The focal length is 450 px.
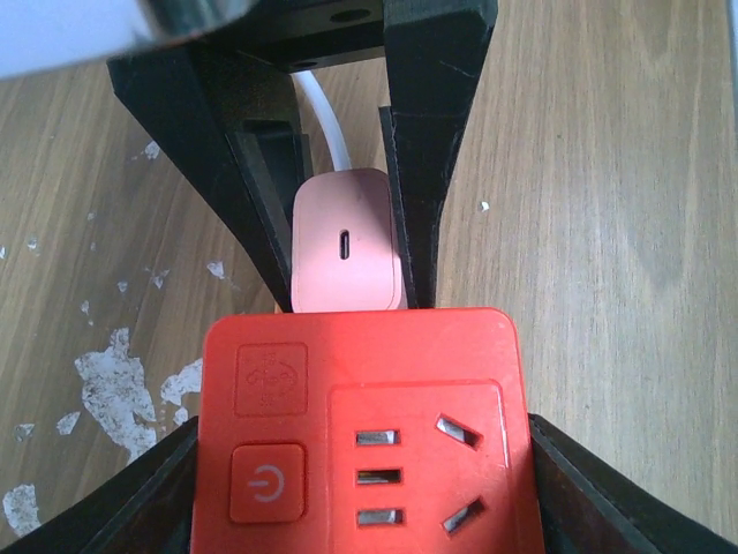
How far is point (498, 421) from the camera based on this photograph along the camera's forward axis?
0.260ft

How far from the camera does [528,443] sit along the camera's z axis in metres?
0.078

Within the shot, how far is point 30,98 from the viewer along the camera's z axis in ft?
0.735

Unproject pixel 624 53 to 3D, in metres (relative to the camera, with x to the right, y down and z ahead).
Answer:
(0.119, -0.105, 0.206)

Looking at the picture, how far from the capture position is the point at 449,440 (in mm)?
78

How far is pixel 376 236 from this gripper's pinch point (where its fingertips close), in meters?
0.048

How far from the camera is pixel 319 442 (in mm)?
78

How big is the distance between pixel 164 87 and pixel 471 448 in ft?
0.292

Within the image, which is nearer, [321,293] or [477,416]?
[477,416]

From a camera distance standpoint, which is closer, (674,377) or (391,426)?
(391,426)

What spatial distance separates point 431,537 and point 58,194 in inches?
8.70

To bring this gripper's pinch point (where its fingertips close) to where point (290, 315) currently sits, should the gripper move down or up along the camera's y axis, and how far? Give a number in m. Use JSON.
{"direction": "up", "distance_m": 0.028}

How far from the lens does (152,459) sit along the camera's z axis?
72 mm

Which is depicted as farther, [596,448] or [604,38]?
[604,38]

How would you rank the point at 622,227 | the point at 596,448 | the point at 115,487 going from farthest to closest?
the point at 622,227 > the point at 596,448 > the point at 115,487

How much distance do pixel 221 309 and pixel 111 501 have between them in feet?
0.427

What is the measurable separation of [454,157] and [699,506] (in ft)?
0.520

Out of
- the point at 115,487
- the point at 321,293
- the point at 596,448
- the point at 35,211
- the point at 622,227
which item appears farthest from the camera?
the point at 35,211

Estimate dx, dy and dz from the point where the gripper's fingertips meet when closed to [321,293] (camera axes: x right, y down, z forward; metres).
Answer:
(-0.012, -0.031, 0.014)

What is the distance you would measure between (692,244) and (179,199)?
0.719ft

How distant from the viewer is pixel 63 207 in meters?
0.207

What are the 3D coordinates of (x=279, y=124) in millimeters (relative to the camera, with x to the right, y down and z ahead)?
(-24, -43, 123)

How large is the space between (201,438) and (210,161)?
5.6 cm

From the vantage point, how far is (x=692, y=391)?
0.550 feet

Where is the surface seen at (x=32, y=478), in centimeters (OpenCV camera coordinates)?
(-13.2, 7.7, 17.6)

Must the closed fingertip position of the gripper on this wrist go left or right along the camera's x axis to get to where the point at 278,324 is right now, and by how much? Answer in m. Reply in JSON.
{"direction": "left", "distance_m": 0.017}

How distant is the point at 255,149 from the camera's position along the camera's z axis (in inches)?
4.10
